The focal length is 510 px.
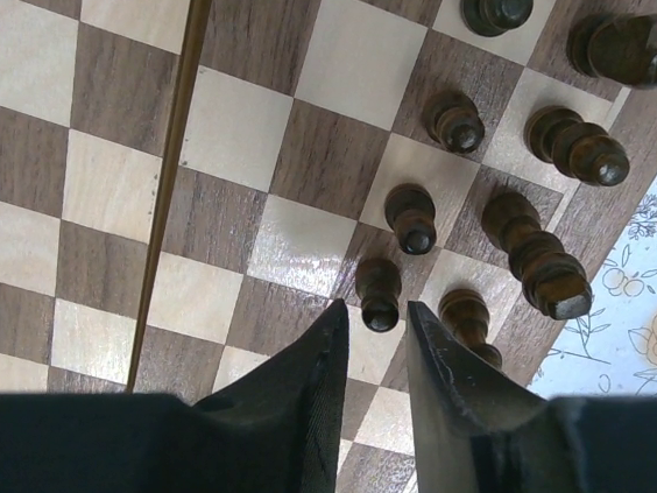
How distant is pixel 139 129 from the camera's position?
155 mm

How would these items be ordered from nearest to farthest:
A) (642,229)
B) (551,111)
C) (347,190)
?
(551,111) → (347,190) → (642,229)

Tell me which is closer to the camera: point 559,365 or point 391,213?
point 391,213

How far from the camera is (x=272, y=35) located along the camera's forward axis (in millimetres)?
142

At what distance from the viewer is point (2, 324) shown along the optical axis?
0.189 m

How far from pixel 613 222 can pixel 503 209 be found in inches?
1.62

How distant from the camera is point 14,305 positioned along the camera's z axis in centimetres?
18.6

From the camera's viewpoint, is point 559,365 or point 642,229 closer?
point 642,229

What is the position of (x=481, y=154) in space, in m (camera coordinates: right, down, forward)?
(0.047, -0.028, 0.151)

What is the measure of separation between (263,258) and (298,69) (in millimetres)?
61

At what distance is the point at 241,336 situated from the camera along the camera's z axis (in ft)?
0.605

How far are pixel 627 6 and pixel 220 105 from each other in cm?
11.8

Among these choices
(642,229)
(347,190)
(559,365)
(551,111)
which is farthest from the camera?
(559,365)

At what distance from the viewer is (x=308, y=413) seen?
0.073 m

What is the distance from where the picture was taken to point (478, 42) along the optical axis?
0.454 ft

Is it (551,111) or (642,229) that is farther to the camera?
(642,229)

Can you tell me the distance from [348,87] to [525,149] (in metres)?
0.057

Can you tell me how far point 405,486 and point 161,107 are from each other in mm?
177

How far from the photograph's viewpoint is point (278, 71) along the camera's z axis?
0.145 meters

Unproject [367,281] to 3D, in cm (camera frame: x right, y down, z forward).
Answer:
(1.3, 1.1, 16.4)

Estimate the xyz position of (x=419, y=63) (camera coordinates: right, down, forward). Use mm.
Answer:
(26, -52, 142)

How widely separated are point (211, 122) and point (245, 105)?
12 millimetres

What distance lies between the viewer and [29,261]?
178 mm
